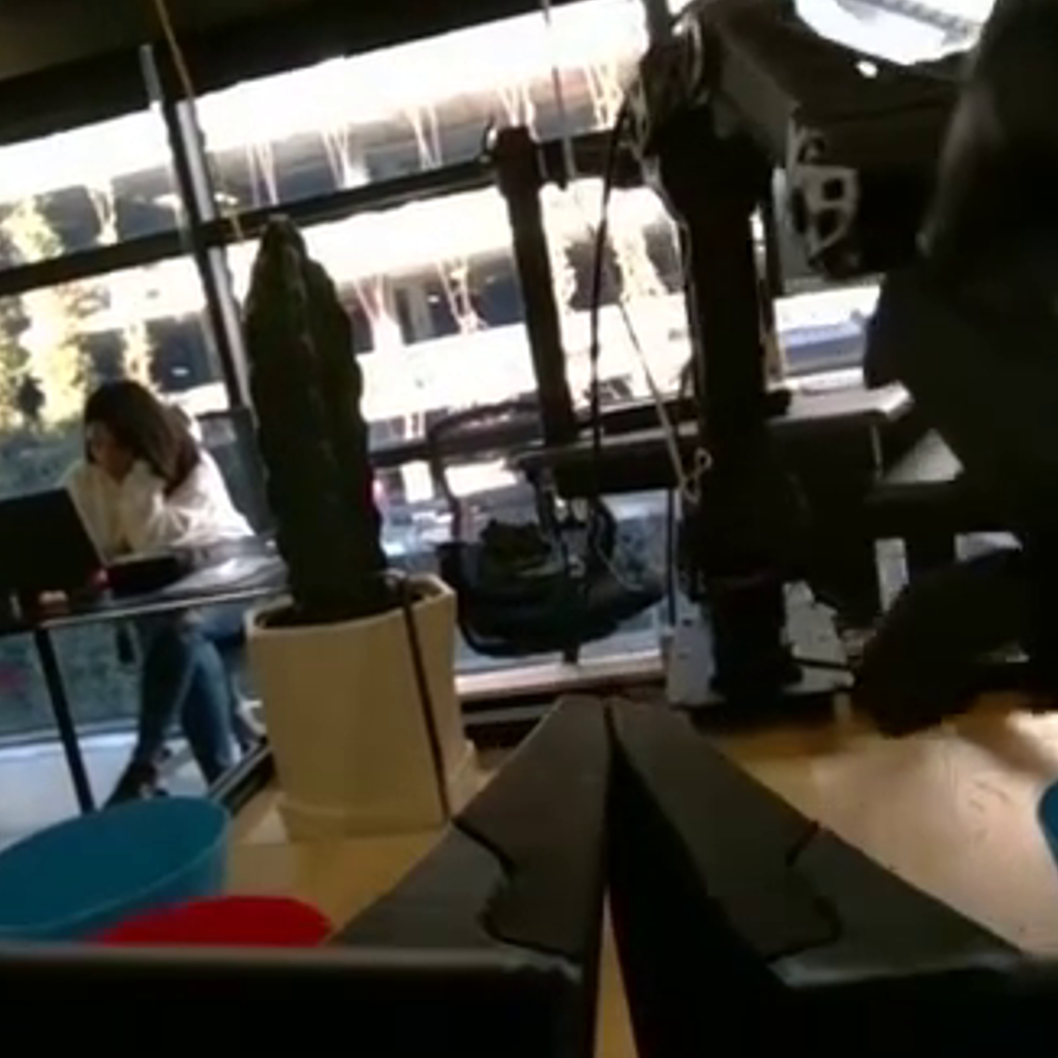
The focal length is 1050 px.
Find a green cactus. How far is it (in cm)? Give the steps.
Pixel: (293, 319)
Edges: (260, 427), (359, 412)
Size in pixels = √((359 - 260)² + (427 - 412)²) = 100 px
Real size ≈ 6.0 cm
Distance = focal length · real size / size in pixels = 1050 · 6.0 / 100 = 63.0 cm
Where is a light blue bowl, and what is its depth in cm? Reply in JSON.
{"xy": [128, 858], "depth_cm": 50.0}
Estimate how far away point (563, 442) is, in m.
1.362
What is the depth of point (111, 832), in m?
0.509
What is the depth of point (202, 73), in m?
3.122
